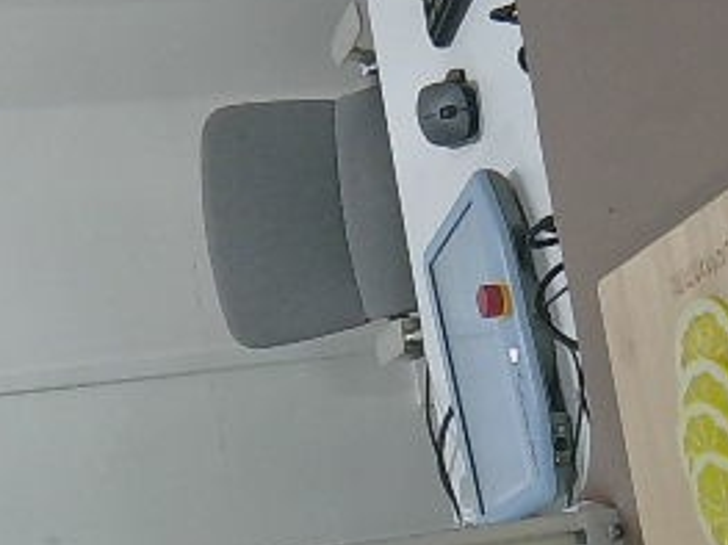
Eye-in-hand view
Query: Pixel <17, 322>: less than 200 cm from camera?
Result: No
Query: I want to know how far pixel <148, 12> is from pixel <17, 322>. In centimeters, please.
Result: Around 74 cm
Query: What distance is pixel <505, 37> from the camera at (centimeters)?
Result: Around 112 cm
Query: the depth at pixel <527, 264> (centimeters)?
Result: Around 108 cm
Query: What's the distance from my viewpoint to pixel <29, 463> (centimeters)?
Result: Around 255 cm
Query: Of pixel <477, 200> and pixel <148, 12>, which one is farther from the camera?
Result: Pixel <148, 12>
